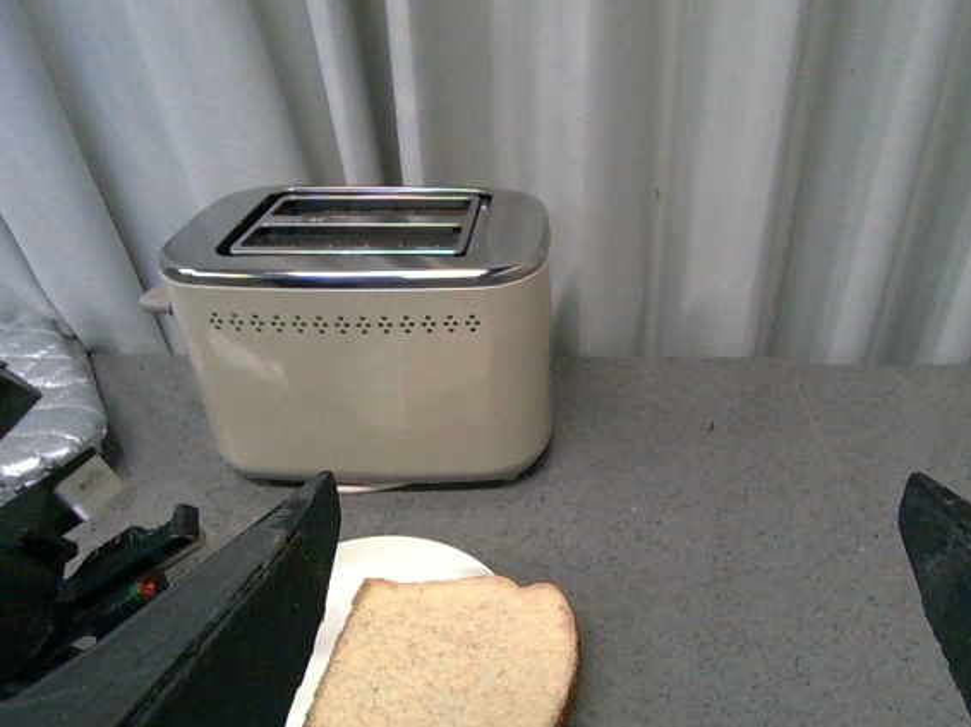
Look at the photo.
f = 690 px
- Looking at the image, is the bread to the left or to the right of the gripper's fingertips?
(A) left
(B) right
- (A) left
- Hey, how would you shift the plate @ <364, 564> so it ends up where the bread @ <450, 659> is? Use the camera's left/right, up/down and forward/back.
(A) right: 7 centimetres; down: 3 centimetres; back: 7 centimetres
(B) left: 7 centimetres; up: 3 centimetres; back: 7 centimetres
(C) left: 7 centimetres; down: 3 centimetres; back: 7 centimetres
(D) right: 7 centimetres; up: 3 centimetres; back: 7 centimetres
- (A) right: 7 centimetres; down: 3 centimetres; back: 7 centimetres
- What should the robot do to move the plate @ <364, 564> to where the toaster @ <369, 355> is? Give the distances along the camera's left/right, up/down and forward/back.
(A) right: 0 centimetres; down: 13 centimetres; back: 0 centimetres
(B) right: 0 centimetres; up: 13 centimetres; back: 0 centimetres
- (B) right: 0 centimetres; up: 13 centimetres; back: 0 centimetres
